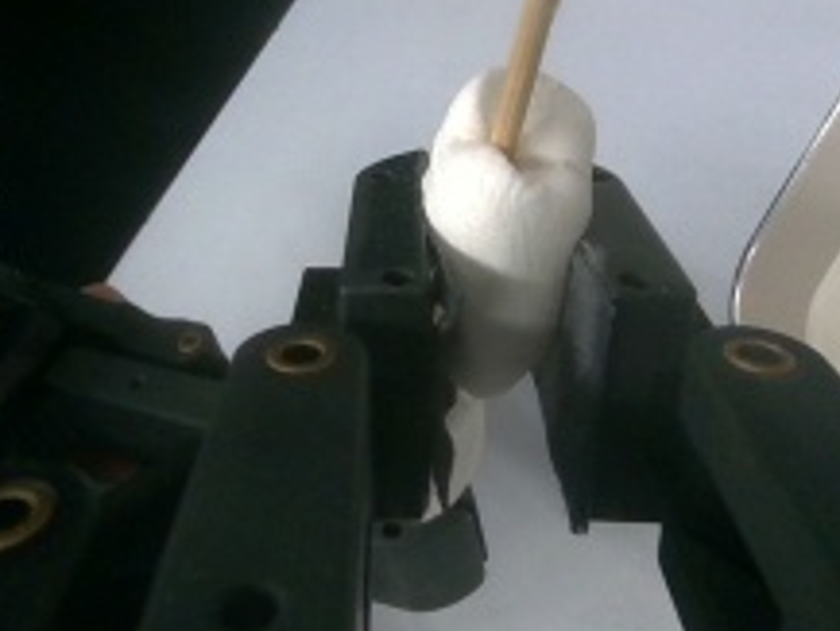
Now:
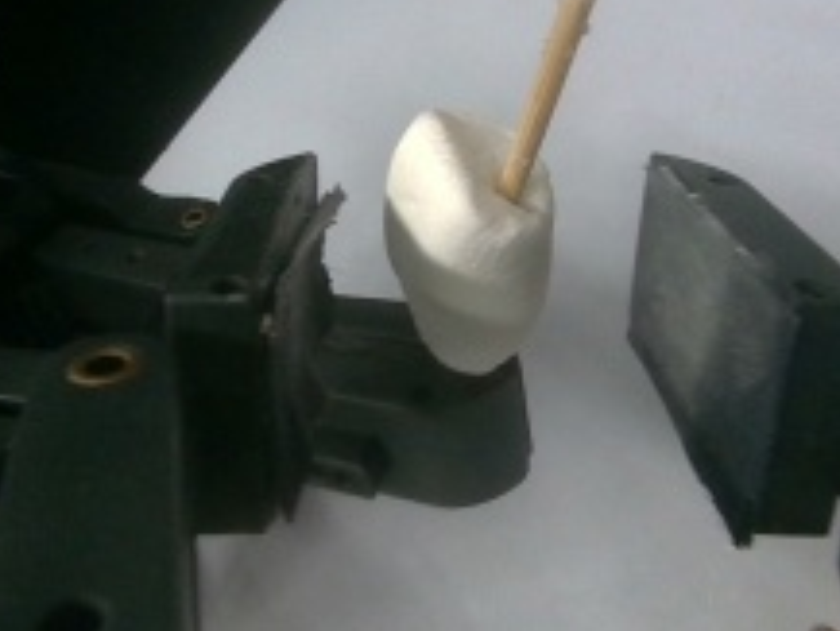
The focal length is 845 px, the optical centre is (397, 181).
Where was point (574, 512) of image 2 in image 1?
[510, 537]
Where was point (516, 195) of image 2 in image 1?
moved
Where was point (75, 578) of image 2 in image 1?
on the gripper
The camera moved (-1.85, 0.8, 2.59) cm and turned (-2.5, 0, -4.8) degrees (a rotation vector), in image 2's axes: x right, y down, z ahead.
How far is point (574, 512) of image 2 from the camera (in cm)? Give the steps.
Same point in image 1: (510, 537)
Lens distortion: small
Without the rotation = (510, 537) rotated by (2.5, 0, 4.8) degrees = (480, 502)
Shift in x = 480 - 574 = -94 px
Pixels from centre = 480 - 397 = 83 px
Depth = (focal length * move right - pixels from centre * move ahead) / shift = (845 * (-1.85) - 83 * 2.59) / (-94) = (-1563.25 - 214.97) / (-94) = -1778.22 / (-94) = 18.9 cm
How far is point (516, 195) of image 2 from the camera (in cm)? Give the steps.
Same point in image 1: it moved, so can't triangulate
Estimated depth: about 9.7 cm
